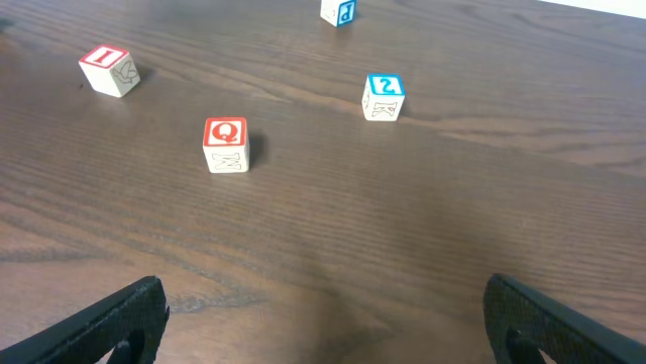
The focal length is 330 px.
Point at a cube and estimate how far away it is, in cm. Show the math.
Position in the image: (106, 64)
Opposite edges: (89, 83), (131, 58)
Span in pixels = √((131 − 89)² + (83 − 58)²) = 49 px
Physical span ≈ 4.4 cm
Distance from the camera = focal length × physical span ÷ span in pixels = 330 × 4.4 ÷ 49 = 29.6 cm
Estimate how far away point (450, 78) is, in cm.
35.7
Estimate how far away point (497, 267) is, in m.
0.228
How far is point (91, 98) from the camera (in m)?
0.294
